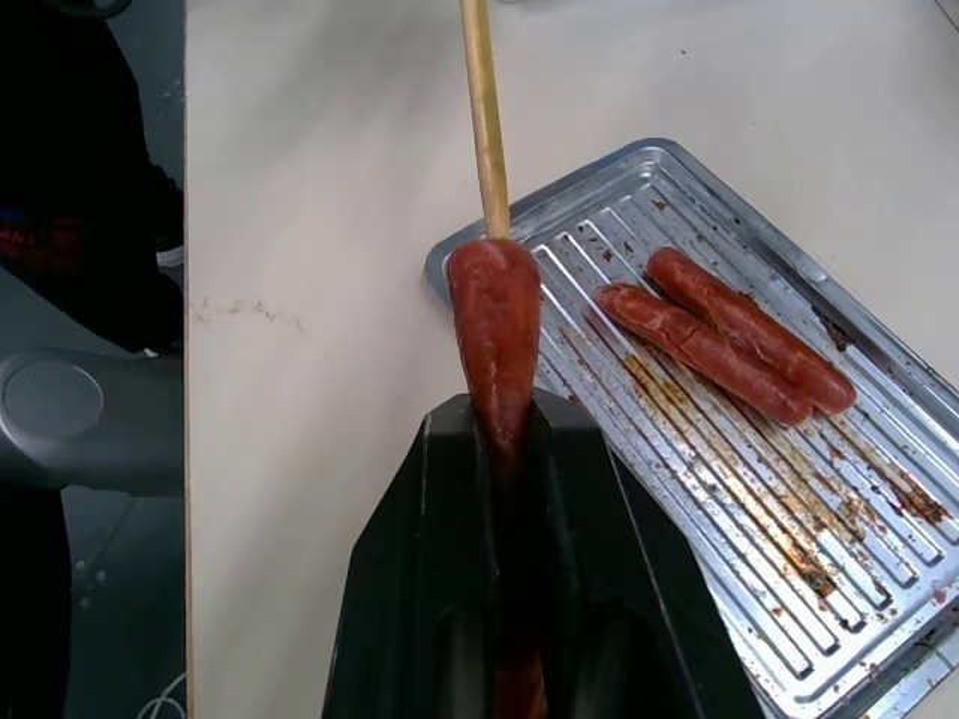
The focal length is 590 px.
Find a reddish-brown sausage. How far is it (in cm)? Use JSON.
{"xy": [495, 276], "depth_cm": 9.3}
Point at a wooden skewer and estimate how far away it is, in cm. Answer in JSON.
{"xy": [484, 75], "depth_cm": 11.0}
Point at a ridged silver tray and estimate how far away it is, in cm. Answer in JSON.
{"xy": [820, 525], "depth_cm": 21.1}
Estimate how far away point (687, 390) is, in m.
0.232
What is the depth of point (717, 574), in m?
0.207
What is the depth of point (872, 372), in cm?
23.2
